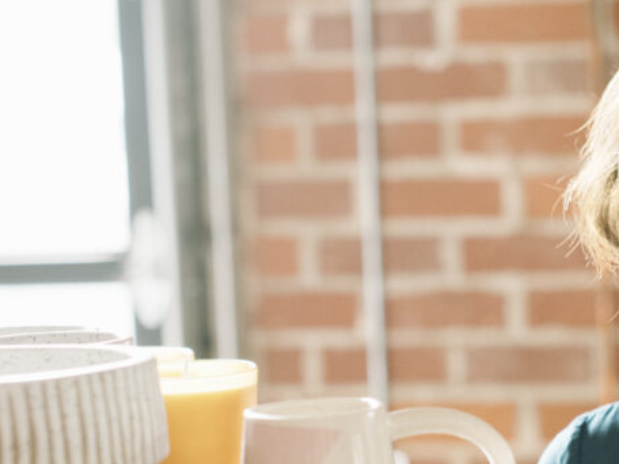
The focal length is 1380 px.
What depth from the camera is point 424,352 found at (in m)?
1.85

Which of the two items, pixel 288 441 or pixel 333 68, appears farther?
pixel 333 68

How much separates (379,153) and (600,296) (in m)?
0.35

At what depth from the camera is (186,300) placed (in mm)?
1919

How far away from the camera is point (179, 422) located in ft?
2.83

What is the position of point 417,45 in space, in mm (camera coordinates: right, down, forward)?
(143, -245, 1826)

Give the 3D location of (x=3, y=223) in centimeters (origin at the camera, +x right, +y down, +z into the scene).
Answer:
(-43, -1, 200)

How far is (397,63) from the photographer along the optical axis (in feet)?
6.03

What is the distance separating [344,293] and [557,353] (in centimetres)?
30

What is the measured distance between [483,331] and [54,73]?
0.70m

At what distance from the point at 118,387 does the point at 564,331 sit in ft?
3.93

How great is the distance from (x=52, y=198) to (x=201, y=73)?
279 mm

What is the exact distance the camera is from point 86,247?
6.50 feet

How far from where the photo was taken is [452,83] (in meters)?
1.82

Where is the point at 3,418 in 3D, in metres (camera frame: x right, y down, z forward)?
(-0.14, 0.09, 0.64)

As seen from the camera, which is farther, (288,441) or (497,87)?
(497,87)

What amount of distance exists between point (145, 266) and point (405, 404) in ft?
1.34

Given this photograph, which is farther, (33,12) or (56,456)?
(33,12)

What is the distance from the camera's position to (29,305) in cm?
199

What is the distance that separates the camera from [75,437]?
0.65m

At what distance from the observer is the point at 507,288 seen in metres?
1.81
